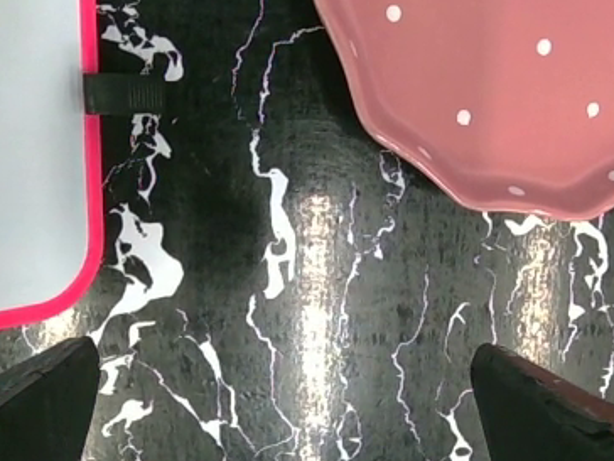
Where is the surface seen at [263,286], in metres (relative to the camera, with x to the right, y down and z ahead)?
(-0.018, 0.023, 0.268)

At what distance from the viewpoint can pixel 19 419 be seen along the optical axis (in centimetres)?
10.4

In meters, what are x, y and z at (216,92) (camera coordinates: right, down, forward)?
(-0.034, -0.052, 0.253)

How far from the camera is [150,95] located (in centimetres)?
22.2

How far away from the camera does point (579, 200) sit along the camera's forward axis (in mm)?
273

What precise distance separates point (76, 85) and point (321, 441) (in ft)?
0.57

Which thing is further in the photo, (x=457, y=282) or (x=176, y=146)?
(x=457, y=282)

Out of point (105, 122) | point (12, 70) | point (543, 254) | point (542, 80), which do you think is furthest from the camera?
point (543, 254)

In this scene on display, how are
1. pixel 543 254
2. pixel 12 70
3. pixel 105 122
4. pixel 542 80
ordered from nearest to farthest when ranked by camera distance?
pixel 12 70, pixel 105 122, pixel 542 80, pixel 543 254

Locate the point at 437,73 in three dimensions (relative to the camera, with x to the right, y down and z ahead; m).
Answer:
(0.051, -0.061, 0.261)

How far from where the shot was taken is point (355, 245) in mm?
274

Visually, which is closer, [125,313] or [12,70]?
[12,70]

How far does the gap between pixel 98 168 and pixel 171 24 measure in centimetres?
6.4

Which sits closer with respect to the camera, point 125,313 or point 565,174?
point 125,313

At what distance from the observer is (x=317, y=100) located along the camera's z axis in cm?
26.2

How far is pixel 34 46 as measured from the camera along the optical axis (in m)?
0.20

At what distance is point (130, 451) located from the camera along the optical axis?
0.869 ft

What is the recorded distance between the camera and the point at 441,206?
0.28 meters

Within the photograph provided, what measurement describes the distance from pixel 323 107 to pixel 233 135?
37mm

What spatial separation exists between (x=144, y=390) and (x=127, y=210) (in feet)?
0.24

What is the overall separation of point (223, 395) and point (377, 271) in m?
0.08

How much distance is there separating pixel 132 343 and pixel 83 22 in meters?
0.12

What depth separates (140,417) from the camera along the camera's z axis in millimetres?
264
